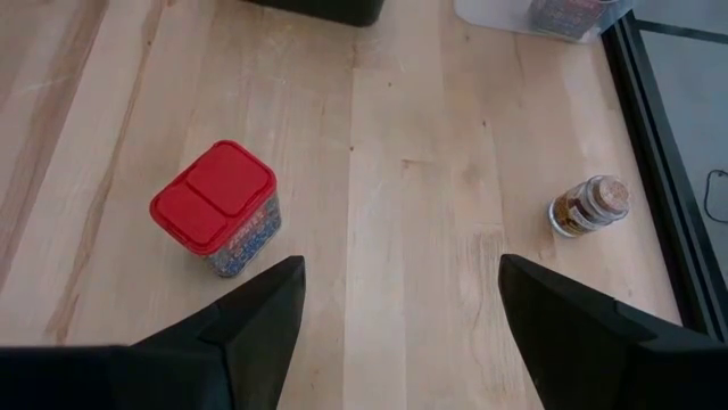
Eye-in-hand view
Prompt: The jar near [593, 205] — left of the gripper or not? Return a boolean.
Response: false

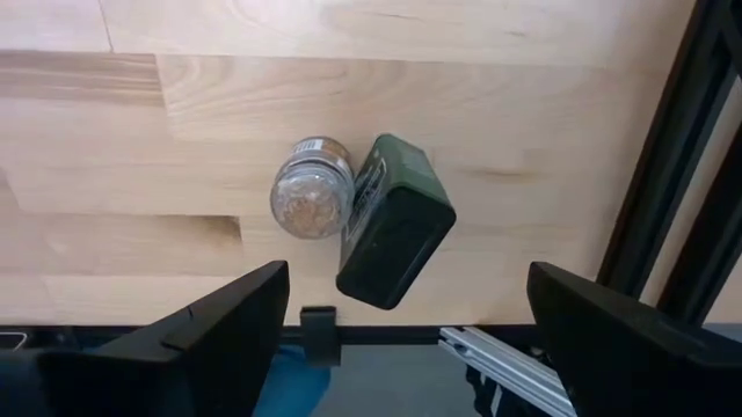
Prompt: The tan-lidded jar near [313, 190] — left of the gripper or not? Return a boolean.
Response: true

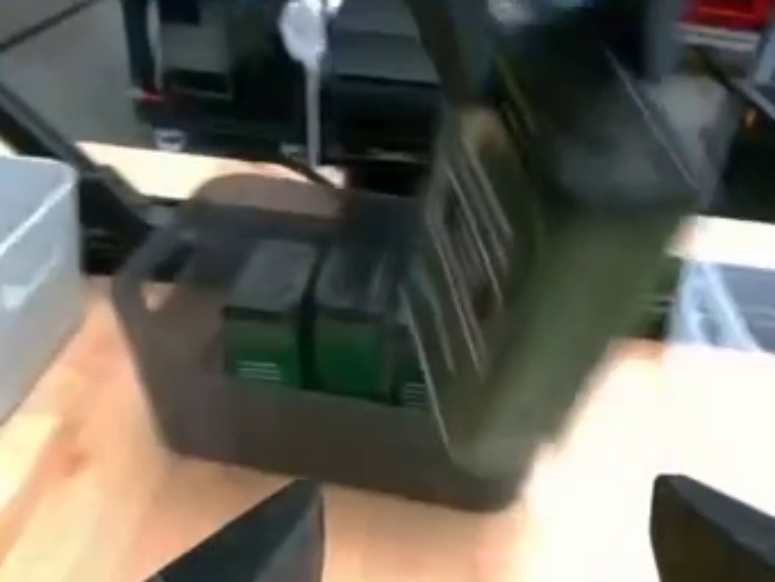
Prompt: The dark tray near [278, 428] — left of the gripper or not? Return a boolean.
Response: true

